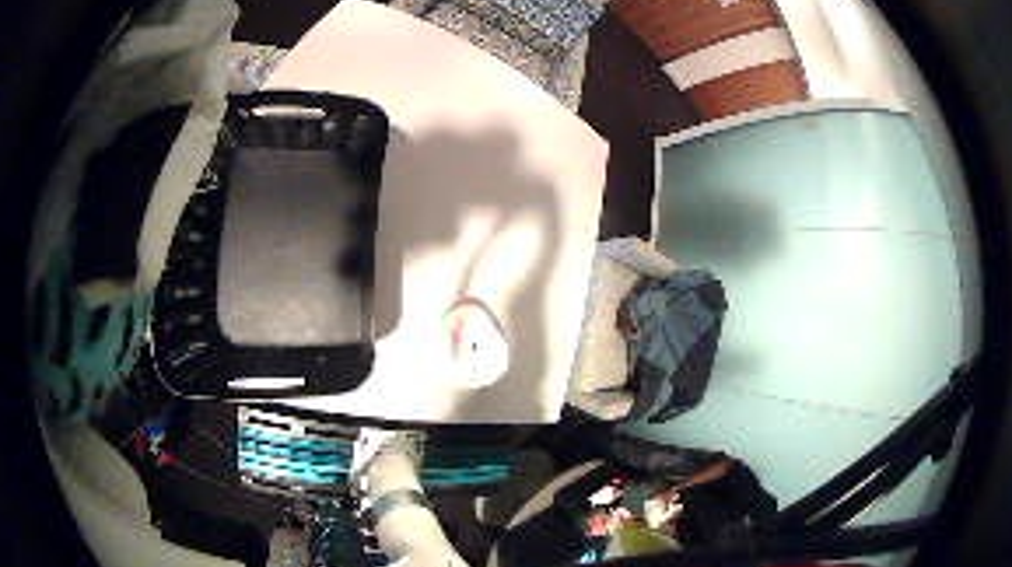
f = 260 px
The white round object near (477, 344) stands 88 millimeters high.
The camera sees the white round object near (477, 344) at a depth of 397 millimeters.
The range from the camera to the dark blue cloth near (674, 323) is 1269 millimeters.
